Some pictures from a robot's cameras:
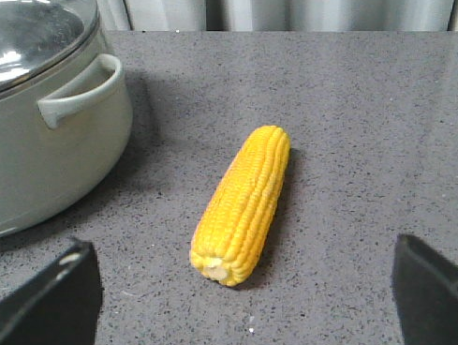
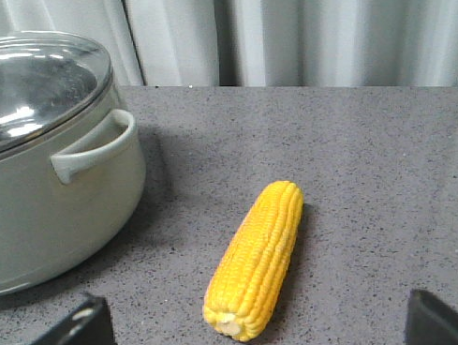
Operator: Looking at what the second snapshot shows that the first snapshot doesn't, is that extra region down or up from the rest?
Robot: Up.
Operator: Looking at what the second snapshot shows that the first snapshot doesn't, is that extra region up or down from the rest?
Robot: Up.
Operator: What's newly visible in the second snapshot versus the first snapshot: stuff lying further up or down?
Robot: Up.
